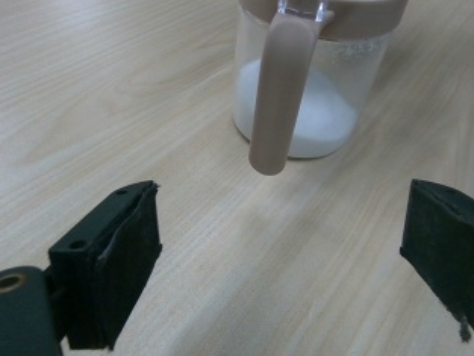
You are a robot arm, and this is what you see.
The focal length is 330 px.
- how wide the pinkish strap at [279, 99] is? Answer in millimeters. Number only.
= 17
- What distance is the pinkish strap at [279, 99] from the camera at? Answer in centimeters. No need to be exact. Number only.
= 13
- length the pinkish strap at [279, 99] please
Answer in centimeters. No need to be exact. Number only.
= 7
